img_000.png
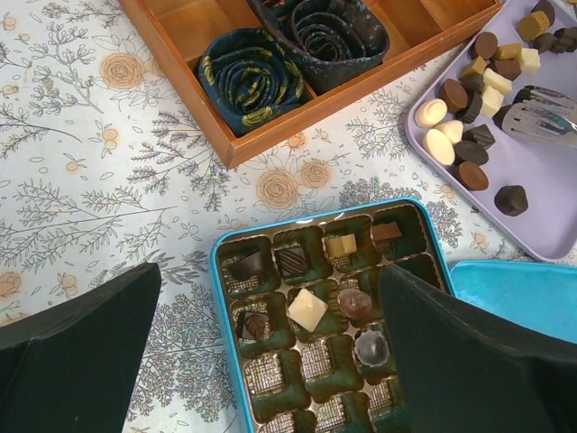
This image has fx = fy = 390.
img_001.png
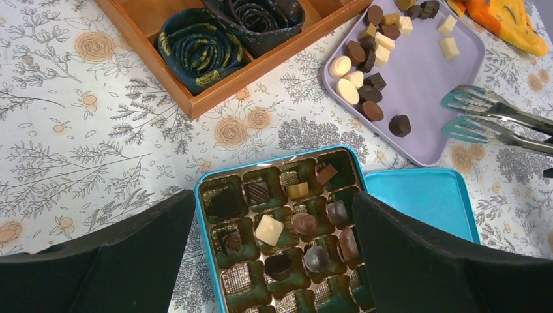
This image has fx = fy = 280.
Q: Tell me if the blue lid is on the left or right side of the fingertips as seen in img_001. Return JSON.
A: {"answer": "right"}
